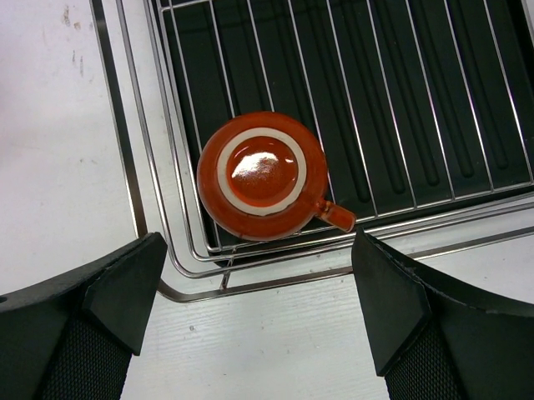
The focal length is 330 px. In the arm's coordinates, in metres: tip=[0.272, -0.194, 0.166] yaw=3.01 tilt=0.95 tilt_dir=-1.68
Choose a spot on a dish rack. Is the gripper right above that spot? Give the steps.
Dish rack: pixel (400, 100)
Where the gripper would land: (262, 248)
Offset right in the picture ≈ 0.115 m
Offset up in the picture ≈ 0.124 m
Picture right, in the arm's axes = (cos(yaw), sin(yaw)) = (cos(3.01), sin(3.01)) = (-0.991, 0.131)
Picture up, in the arm's axes = (-sin(yaw), cos(yaw)) = (-0.131, -0.991)
Move = offset right × picture right + offset up × picture up = 0.115 × (-0.991, 0.131) + 0.124 × (-0.131, -0.991) = (-0.130, -0.108) m
Goal = tip + move = (0.272, -0.194) + (-0.130, -0.108) = (0.142, -0.302) m
Length of the move = √((-0.130)² + (-0.108)²) = 0.169 m
Lined up (within 0.02 m)? 0.169 ≥ 0.02, so no
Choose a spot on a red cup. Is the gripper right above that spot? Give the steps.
Red cup: pixel (261, 175)
Where the gripper would land: (262, 248)
Offset right in the picture ≈ 0.001 m
Offset up in the picture ≈ 0.043 m
Picture right, in the arm's axes = (cos(yaw), sin(yaw)) = (cos(3.01), sin(3.01)) = (-0.991, 0.131)
Picture up, in the arm's axes = (-sin(yaw), cos(yaw)) = (-0.131, -0.991)
Move = offset right × picture right + offset up × picture up = 0.001 × (-0.991, 0.131) + 0.043 × (-0.131, -0.991) = (-0.007, -0.042) m
Goal = tip + move = (0.272, -0.194) + (-0.007, -0.042) = (0.265, -0.236) m
Length of the move = √((-0.007)² + (-0.042)²) = 0.043 m
Lined up (within 0.02 m)? 0.043 ≥ 0.02, so no
